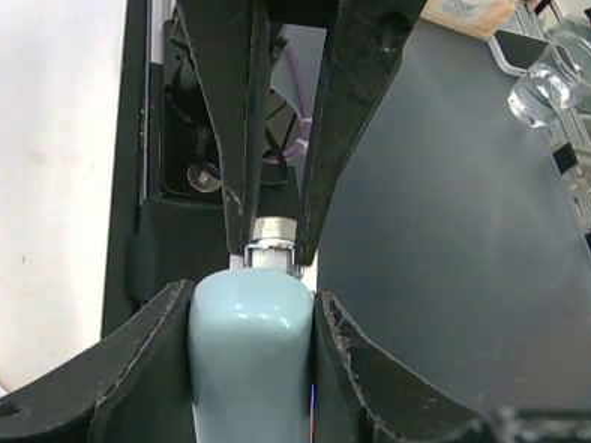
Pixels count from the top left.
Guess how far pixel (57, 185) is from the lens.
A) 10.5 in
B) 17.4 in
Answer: B
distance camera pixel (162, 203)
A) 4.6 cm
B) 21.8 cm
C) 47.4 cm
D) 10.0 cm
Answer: C
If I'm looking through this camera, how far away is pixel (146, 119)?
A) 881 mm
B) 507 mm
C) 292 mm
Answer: B
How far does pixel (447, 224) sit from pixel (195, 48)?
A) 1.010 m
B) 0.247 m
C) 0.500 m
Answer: C
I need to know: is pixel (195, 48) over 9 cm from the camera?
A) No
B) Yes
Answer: B
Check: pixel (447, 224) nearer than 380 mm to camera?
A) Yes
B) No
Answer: B
